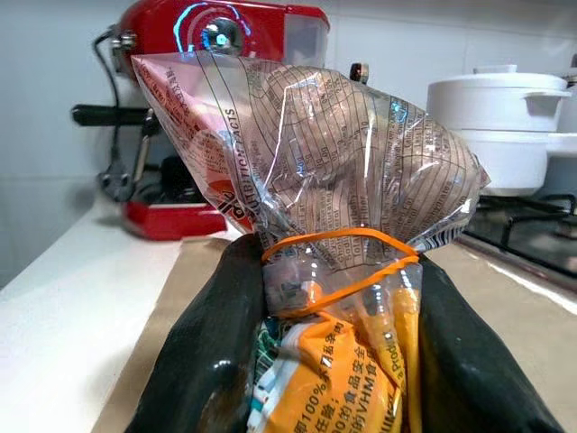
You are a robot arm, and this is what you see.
Tell me how far into the scene the surface at (555, 304) sits, measured from the camera. (Unit: cm)
Answer:
30.4 centimeters
Tell me how far into the scene the surface at (368, 252) sits, measured from the camera. (Unit: cm)
Answer:
7.4 centimeters
What margin of depth does the surface at (517, 115) have over the surface at (154, 47) (cm)?
Answer:
11.0 centimeters
Compute the norm of the vector from the surface at (555, 304) to the surface at (210, 255). (Unit: cm)
Answer:
30.8 centimeters
Estimate how far from the lens the surface at (224, 203) is. (Unit: cm)
Answer:
8.8 centimeters
How far from the camera would you say the surface at (210, 255) is (cm)?
Answer:
36.5 centimeters
What's the camera depth reading for the surface at (86, 225) (cm)?
Answer:
44.2 centimeters
